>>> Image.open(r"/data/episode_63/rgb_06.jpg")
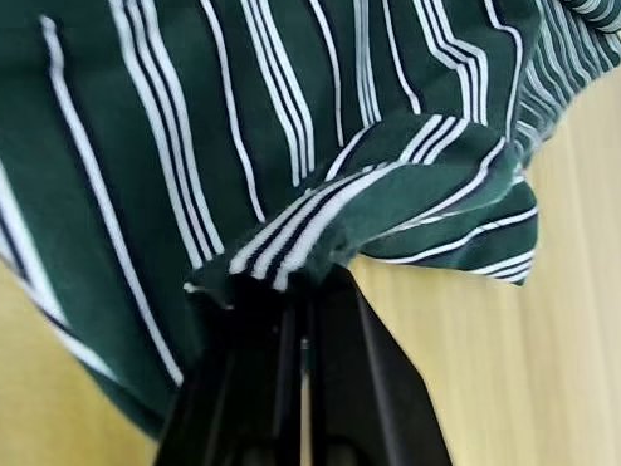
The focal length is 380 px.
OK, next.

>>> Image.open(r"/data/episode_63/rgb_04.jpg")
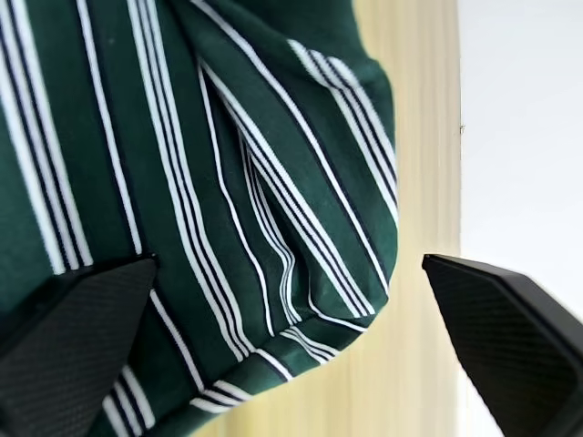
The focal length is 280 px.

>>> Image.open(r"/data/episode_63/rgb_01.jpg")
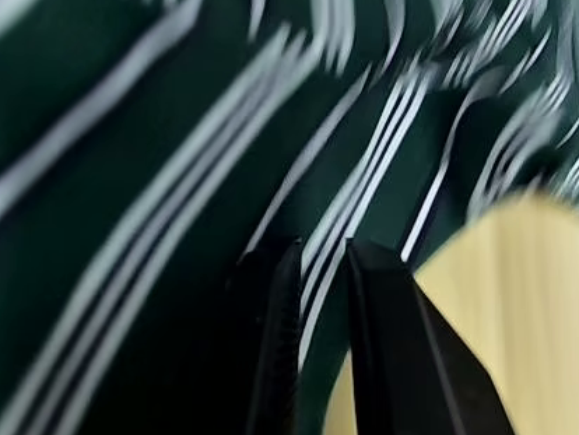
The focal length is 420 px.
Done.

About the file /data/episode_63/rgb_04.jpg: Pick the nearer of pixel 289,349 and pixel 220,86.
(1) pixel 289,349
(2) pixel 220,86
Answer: 2
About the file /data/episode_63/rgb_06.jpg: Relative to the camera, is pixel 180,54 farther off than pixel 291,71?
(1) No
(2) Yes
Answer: 1
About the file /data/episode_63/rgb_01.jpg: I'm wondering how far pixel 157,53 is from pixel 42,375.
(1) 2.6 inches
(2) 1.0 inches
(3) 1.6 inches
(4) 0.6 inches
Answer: 1
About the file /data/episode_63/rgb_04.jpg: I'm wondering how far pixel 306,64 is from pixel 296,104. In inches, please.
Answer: 0.7 inches
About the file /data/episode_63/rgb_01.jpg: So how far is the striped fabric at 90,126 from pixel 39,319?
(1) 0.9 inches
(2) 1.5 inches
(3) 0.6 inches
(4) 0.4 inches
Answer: 2
